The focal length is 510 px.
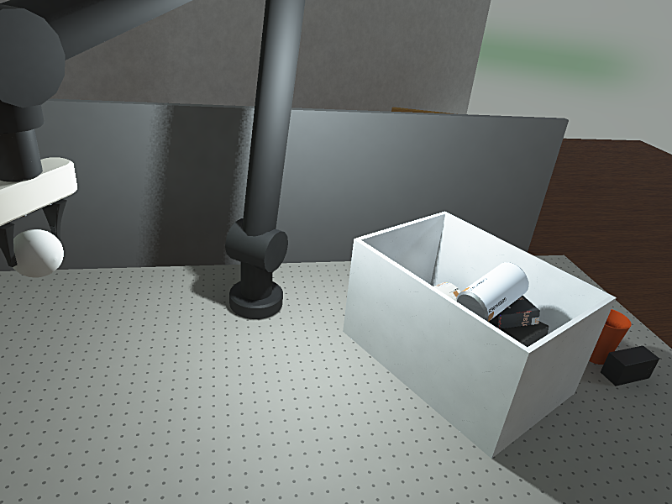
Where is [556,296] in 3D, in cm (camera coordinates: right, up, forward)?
(40.5, -8.1, 93.7)

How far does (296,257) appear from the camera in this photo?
148.7cm

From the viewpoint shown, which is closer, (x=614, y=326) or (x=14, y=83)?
(x=14, y=83)

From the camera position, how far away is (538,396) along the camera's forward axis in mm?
829

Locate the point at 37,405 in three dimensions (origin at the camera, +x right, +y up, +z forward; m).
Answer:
(-0.485, -0.249, 0.830)

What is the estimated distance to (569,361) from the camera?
33.47 inches

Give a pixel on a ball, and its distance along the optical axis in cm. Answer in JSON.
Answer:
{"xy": [37, 253], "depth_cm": 57.6}

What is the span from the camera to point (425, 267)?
1141 millimetres

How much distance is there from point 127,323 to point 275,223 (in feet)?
1.179

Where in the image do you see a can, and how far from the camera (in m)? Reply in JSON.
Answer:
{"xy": [495, 291], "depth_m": 0.851}

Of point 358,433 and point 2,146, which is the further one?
point 358,433

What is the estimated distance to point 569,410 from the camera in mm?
926

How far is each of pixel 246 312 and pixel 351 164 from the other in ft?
1.738

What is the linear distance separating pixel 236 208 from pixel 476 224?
2.371 ft

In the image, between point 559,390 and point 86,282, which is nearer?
point 559,390

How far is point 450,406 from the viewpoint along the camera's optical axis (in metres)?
0.862

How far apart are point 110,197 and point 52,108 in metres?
0.241

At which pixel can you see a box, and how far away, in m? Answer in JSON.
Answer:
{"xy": [629, 365], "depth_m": 0.972}

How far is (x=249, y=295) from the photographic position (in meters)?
1.072

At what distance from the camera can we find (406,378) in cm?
93.7
